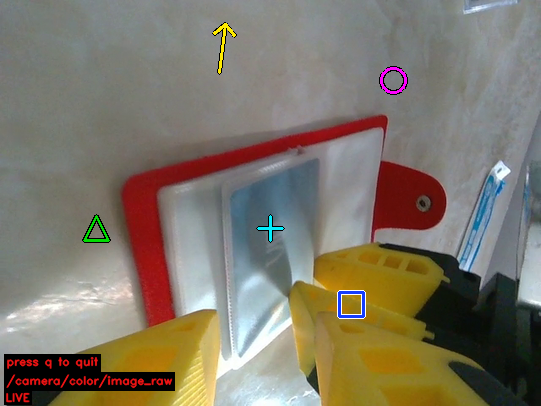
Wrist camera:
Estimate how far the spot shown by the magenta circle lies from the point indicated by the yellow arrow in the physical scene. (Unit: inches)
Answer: 4.9
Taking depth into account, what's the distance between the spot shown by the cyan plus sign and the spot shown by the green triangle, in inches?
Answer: 2.6
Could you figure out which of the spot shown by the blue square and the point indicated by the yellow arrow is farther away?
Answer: spot shown by the blue square
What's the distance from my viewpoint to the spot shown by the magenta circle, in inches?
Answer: 7.8
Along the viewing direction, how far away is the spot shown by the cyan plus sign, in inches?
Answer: 5.5
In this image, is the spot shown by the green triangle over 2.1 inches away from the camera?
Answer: yes
